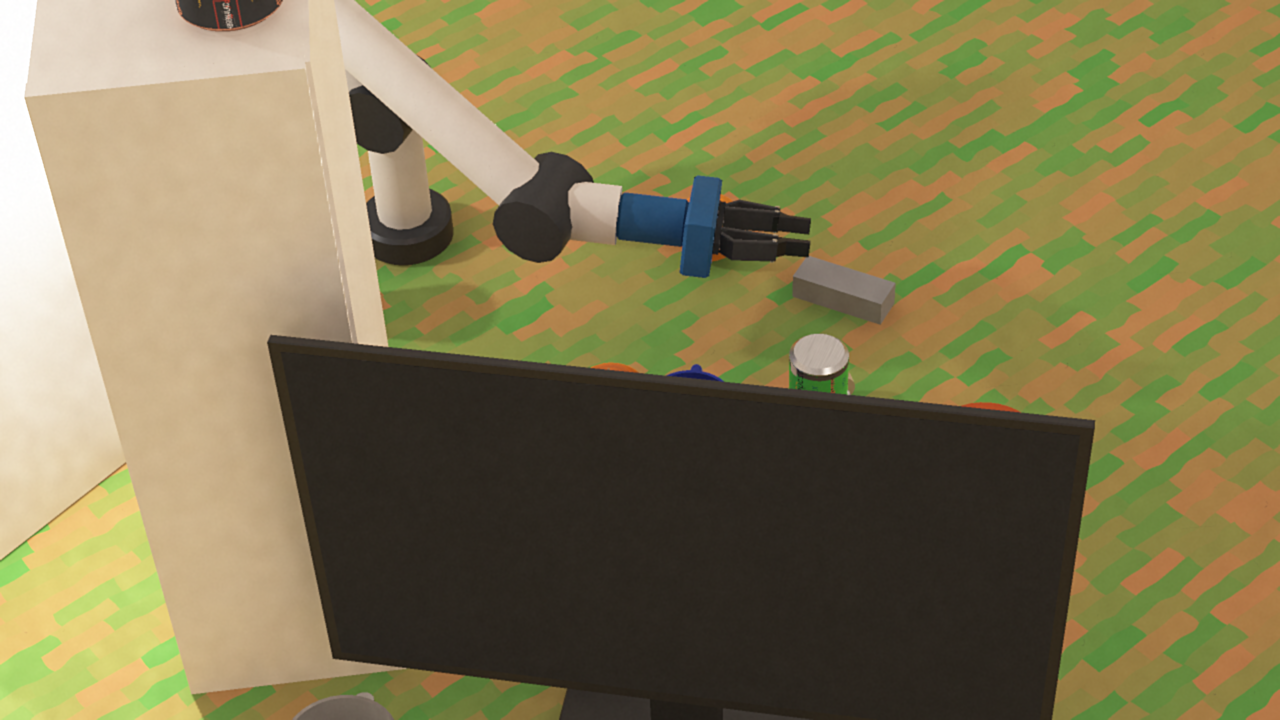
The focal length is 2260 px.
Measured point to point, the block at (844, 289) and the spot at (932, 693) are 60 centimeters apart.
The direct distance between the spot at (942, 592) and the spot at (578, 102) works out to 101 centimeters.
The image puts the block at (844, 289) at a depth of 222 centimeters.
The depth at the spot at (371, 649) is 182 centimeters.
The actual distance between the spot at (797, 531) and the spot at (371, 649) is close to 40 centimeters.
The z-distance from the camera to the spot at (734, 202) is 217 centimeters.
Of the pair the spot at (932, 693) and the spot at (578, 102), the one farther out is the spot at (578, 102).
